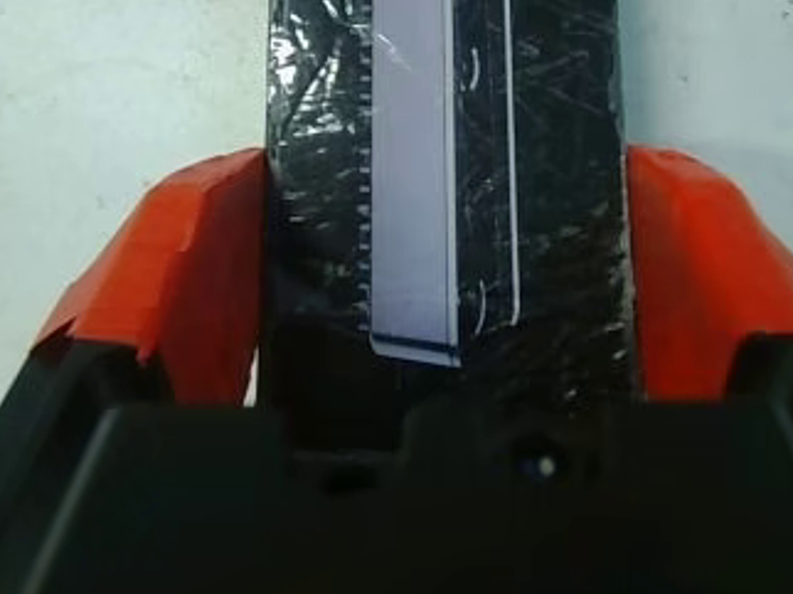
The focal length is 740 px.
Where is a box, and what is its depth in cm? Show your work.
Location: (444, 112)
Edge pixels: (269, 105), (619, 90)
Span in the image = √((619 − 269)² + (105 − 90)²) = 350 px
Actual span ≈ 5.7 cm
Depth = focal length × actual span / span in the image = 740 × 5.7 / 350 = 12.1 cm
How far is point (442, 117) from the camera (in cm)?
11.8
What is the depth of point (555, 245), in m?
0.11
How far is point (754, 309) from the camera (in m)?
0.08
